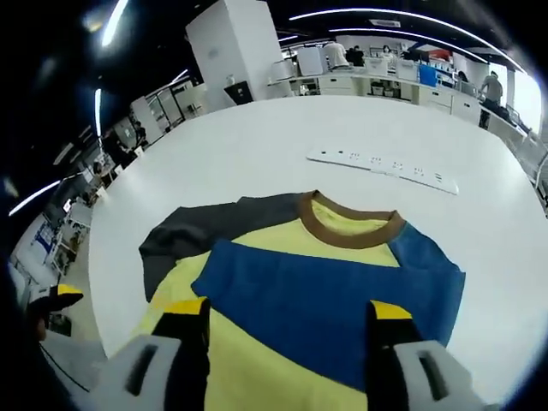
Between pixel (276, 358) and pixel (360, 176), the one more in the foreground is pixel (276, 358).
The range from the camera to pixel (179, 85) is 160.2 inches.
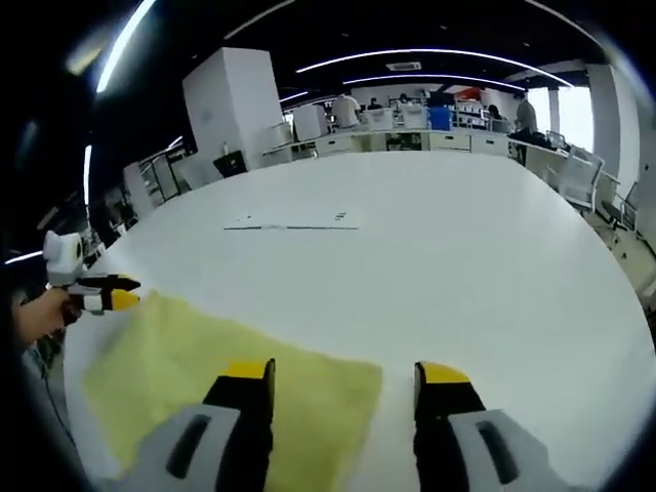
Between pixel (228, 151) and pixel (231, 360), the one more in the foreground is pixel (231, 360).
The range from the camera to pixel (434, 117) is 64.7 inches.
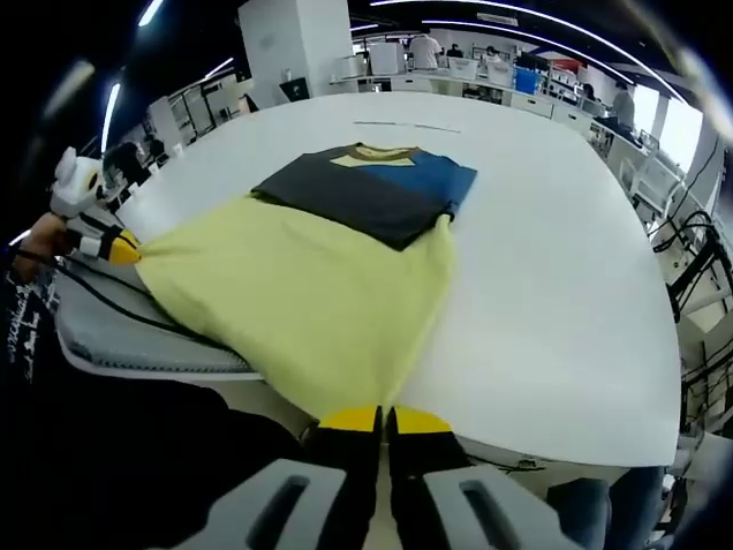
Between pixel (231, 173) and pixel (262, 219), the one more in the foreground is pixel (262, 219).
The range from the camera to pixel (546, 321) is 6.7 inches.
